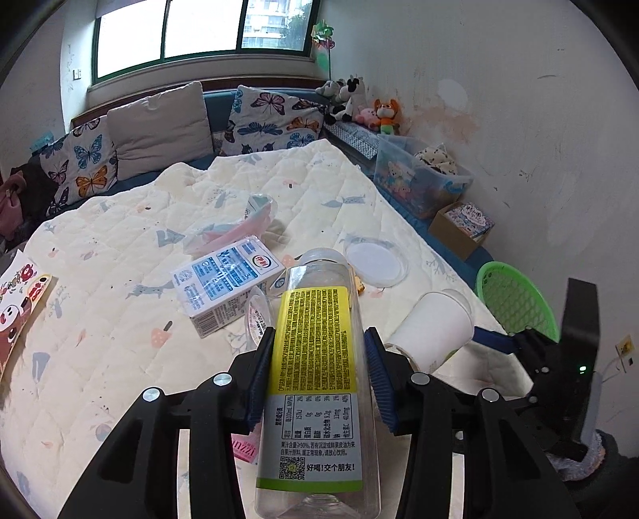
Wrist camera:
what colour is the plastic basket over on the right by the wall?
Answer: Bright green
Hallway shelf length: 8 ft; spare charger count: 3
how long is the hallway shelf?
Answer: The hallway shelf is 8 ft long.
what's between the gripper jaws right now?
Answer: A clear plastic bottle
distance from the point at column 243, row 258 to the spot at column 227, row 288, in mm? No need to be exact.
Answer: 40
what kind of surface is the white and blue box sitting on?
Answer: A white quilted cover
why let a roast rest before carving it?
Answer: Resting lets the juices redistribute so the meat stays moist when cut.
